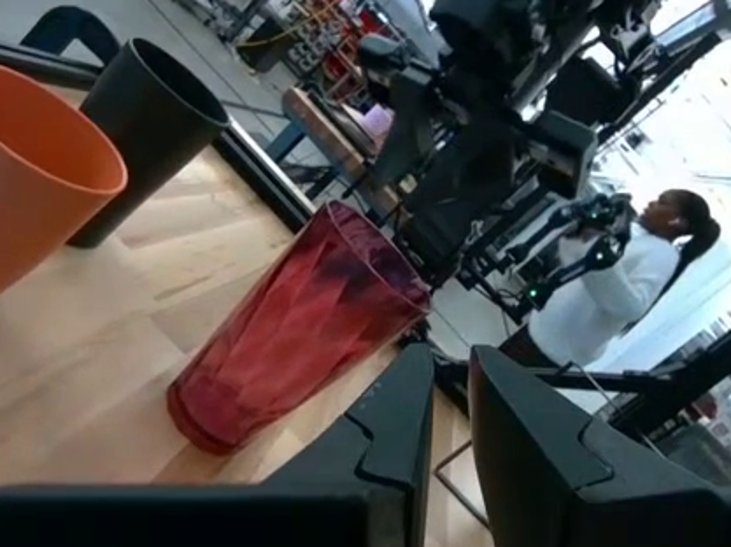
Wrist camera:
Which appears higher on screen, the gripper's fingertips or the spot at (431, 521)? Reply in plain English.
The gripper's fingertips are higher in the image.
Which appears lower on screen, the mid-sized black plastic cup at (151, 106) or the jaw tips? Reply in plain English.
The jaw tips are lower in the image.
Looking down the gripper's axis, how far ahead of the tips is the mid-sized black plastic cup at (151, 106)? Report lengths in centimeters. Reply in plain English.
Counting only the direction the gripper points, the mid-sized black plastic cup at (151, 106) is ahead of the jaw tips by 25.1 centimeters.
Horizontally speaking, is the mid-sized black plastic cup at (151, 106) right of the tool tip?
nope
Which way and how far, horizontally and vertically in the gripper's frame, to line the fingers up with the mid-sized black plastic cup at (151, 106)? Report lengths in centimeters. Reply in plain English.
To line the gripper up with the mid-sized black plastic cup at (151, 106) in its own frame, it should move 16.2 centimeters left and 3.5 centimeters up.
